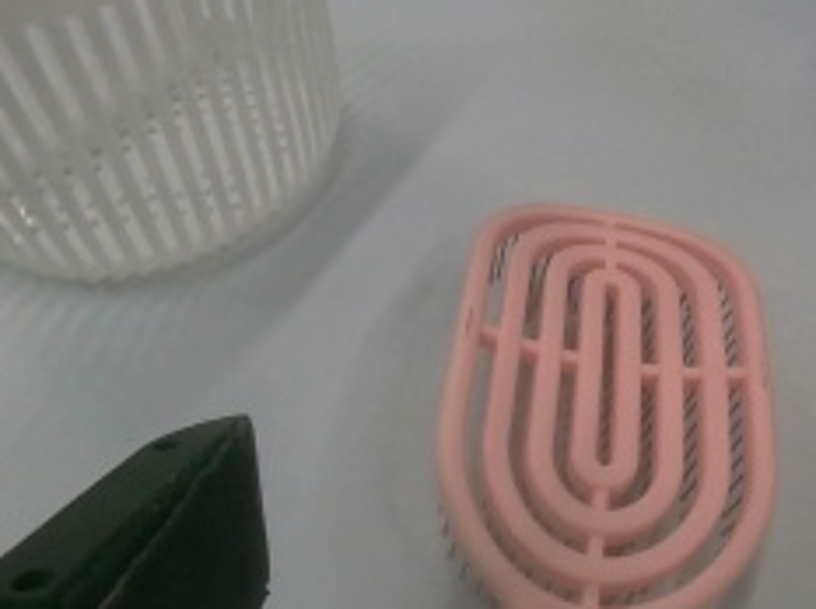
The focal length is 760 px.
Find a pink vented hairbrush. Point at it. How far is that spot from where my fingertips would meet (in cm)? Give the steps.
Where the fingertips would meet: at (591, 442), depth ≈ 11.2 cm
Pink vented hairbrush: at (607, 435), depth ≈ 16.6 cm
Ahead = object depth − fingertip depth = 16.6 − 11.2 = 5.4 cm
Right of the fingertips ≈ 0.9 cm
Down from the fingertips ≈ 0.2 cm
Total distance = √(ahead² + right² + down²) = √(5.4² + 0.9² + 0.2²) = 5.5 cm
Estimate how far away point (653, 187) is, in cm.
25.6
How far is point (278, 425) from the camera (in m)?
0.193
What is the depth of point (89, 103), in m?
0.162
